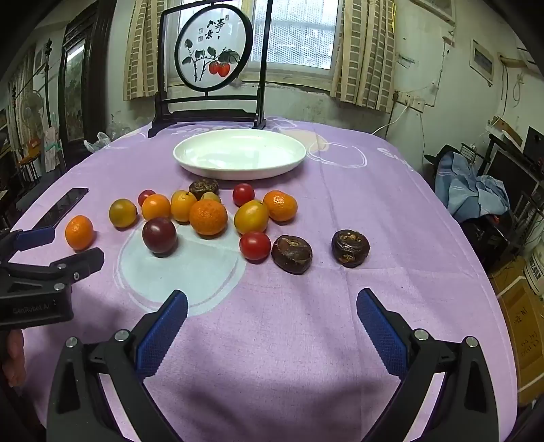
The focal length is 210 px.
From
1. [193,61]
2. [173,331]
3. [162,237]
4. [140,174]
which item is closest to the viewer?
[173,331]

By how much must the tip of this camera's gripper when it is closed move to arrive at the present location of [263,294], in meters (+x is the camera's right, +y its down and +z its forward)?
(-0.010, 0.019, 0.053)

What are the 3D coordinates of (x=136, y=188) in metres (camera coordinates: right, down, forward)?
(-0.231, -0.074, 0.295)

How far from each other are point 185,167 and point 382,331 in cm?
33.2

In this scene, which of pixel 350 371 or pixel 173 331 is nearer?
pixel 173 331

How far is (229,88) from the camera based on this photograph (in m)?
0.989

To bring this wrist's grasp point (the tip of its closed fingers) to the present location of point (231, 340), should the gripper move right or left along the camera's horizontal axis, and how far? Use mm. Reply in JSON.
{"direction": "left", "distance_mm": 34}

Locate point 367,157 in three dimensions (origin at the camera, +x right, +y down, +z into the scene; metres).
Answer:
(0.229, -0.183, 0.453)

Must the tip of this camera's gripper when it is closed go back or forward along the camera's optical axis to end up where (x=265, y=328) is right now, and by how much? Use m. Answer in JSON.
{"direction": "forward", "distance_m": 0.027}

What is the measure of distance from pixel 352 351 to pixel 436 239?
235 millimetres

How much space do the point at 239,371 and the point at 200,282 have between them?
9.0 centimetres

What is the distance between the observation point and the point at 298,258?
0.629 ft

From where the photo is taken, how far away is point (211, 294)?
0.575 ft

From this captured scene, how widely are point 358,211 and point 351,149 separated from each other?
27.5 cm

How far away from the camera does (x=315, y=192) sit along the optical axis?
320 mm

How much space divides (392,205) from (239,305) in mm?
286

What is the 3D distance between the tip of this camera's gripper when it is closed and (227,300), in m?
0.064

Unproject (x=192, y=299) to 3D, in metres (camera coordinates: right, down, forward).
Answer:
(-0.072, 0.059, 0.169)

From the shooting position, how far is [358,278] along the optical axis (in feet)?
0.650

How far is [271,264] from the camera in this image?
208 mm

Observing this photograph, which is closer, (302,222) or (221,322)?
(221,322)

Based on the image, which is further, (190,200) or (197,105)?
(197,105)

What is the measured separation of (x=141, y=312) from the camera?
148mm

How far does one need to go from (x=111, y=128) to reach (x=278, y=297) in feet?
5.878

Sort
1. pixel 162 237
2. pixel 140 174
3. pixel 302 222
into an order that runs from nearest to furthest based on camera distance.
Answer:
pixel 162 237 → pixel 302 222 → pixel 140 174

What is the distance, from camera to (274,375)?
126 millimetres

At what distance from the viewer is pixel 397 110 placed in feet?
2.981
